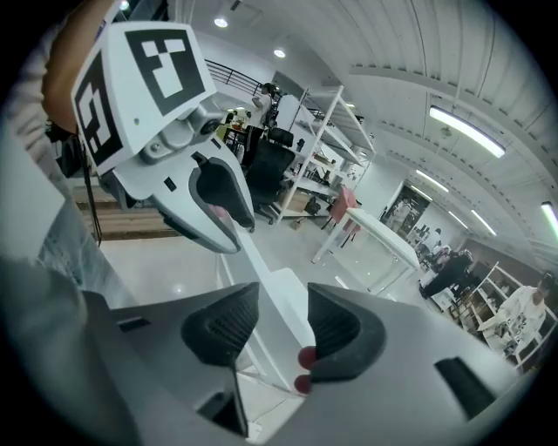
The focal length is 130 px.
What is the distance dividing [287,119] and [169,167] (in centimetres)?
759.8

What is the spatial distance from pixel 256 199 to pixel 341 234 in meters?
2.016

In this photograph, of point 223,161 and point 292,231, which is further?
point 292,231

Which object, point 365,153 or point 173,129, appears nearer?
point 173,129

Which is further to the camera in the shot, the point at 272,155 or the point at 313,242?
the point at 313,242

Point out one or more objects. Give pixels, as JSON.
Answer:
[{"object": "backrest", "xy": [266, 287]}]

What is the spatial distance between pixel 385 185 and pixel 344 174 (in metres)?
4.448

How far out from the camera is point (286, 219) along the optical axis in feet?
7.354

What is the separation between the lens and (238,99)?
16.911 feet

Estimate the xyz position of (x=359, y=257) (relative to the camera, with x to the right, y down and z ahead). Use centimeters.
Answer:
(145.0, 71.2, 212.7)

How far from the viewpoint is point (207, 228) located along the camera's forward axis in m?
0.102

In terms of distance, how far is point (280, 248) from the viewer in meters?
1.547

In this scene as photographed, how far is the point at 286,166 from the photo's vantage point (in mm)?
1671

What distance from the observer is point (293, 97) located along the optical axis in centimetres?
538.9

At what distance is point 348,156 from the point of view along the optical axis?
2456 millimetres

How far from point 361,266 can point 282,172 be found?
193.5 centimetres

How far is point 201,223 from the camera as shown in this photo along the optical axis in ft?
0.322

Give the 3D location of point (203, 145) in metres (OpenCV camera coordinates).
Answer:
(-0.076, -0.073, 0.109)
